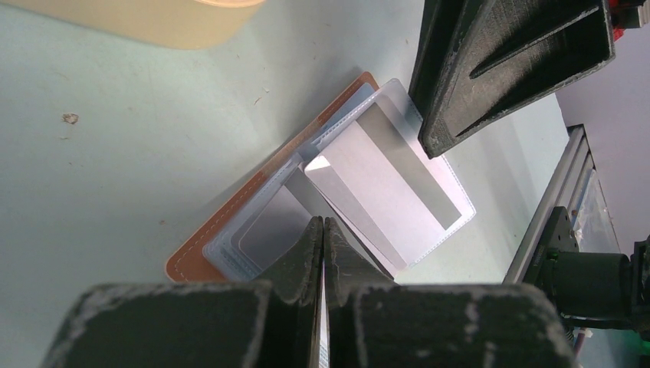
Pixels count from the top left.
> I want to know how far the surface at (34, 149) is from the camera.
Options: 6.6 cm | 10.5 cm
10.5 cm
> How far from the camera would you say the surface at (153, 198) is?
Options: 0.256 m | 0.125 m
0.125 m
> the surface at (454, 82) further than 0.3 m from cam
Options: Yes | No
No
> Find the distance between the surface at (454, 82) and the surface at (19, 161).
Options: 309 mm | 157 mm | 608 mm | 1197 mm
157 mm
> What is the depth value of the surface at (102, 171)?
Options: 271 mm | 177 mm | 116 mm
116 mm
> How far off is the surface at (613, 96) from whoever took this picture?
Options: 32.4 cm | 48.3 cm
48.3 cm
